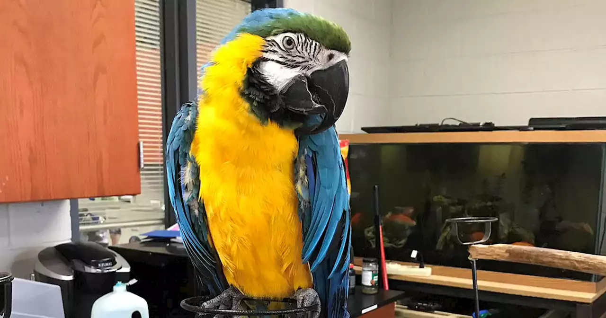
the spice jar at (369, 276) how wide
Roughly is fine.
5 cm
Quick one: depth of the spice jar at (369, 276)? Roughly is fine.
257 cm
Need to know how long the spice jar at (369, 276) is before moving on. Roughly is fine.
11 cm
